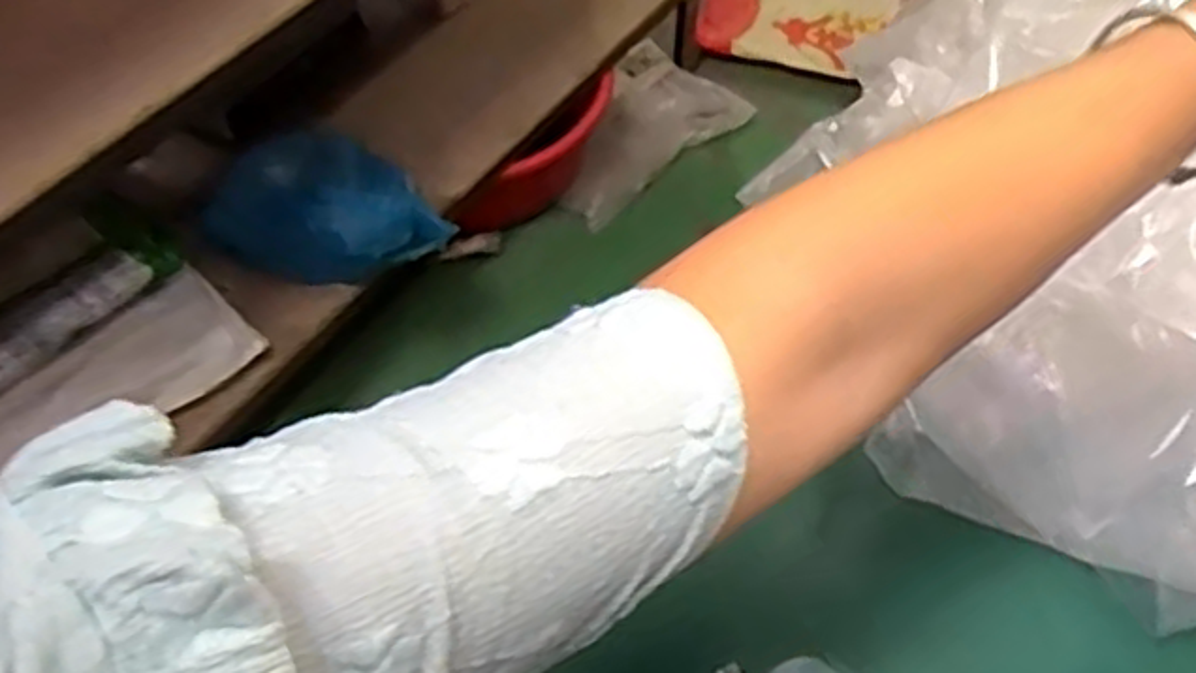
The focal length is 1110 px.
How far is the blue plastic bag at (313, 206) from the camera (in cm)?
132.1
